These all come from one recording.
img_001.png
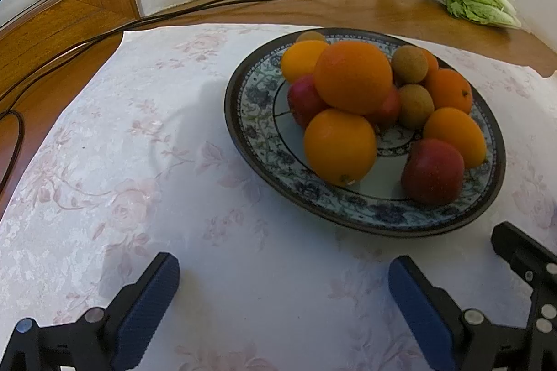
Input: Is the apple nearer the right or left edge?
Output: Right.
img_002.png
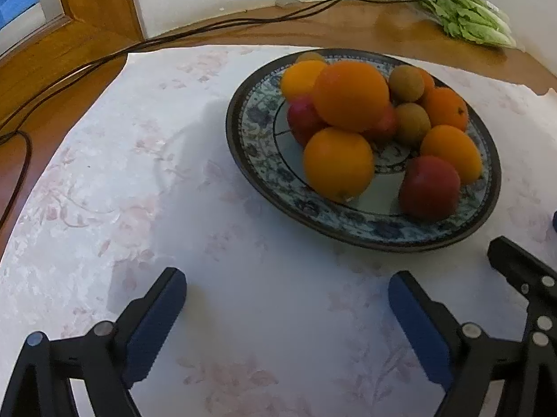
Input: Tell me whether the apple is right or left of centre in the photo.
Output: Right.
